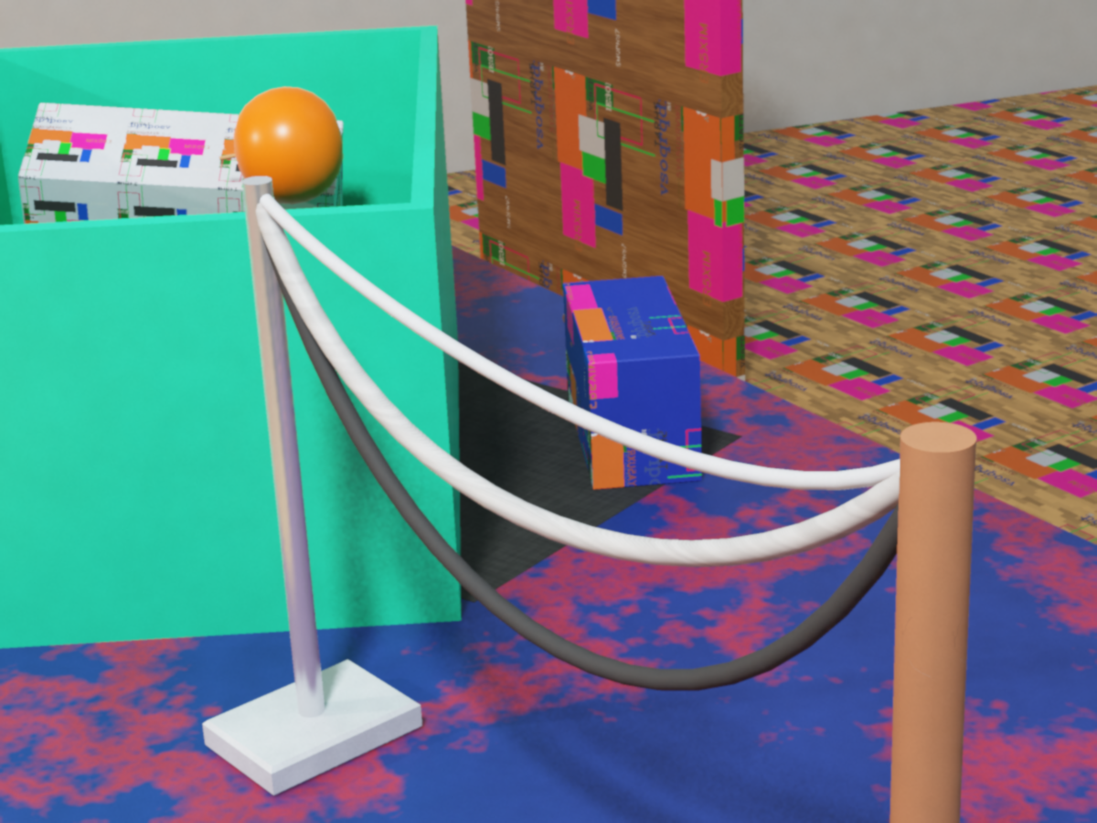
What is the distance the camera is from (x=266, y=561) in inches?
40.15

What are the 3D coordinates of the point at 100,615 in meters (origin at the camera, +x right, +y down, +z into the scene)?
(-0.227, 0.103, 1.028)

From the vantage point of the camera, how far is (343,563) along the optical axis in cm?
102.2

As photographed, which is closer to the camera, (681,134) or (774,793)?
(774,793)

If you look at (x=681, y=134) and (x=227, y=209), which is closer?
(x=227, y=209)

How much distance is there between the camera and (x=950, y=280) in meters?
3.71

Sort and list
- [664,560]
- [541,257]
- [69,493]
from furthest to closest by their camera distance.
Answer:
[541,257]
[69,493]
[664,560]

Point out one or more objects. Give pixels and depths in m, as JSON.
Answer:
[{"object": "box", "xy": [632, 377], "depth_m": 1.148}]

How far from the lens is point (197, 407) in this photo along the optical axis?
98.6 centimetres

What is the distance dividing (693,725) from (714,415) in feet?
1.19

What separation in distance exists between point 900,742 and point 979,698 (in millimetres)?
347

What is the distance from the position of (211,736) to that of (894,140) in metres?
3.84

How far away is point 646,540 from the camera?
70.0cm

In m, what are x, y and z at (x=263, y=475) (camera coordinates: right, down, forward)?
(-0.141, 0.031, 1.001)

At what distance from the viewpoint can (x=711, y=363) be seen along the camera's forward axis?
3.21m

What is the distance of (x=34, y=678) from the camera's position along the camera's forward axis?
100.3 centimetres

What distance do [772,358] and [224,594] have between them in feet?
7.99

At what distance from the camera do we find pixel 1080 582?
1047mm
